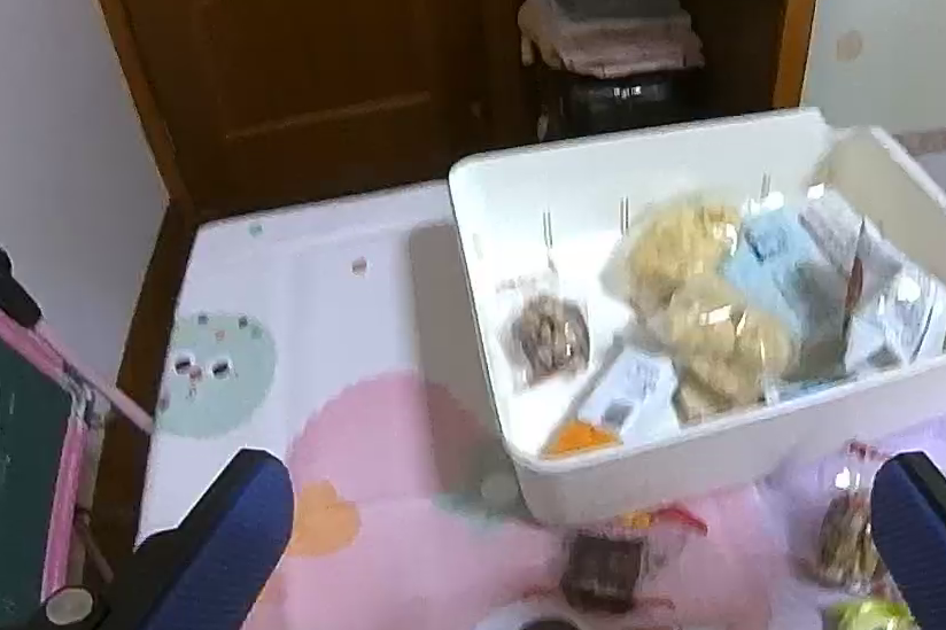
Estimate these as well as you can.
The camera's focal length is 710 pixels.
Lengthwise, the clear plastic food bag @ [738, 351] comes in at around 82 mm.
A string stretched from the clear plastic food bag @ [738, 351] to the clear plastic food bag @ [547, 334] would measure 119 mm.
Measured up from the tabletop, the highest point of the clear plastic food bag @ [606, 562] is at 25 mm.
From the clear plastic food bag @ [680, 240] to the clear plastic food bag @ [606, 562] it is 227 mm.
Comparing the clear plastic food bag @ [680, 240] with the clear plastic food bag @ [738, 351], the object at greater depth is the clear plastic food bag @ [680, 240].
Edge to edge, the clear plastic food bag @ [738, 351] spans 57 mm.
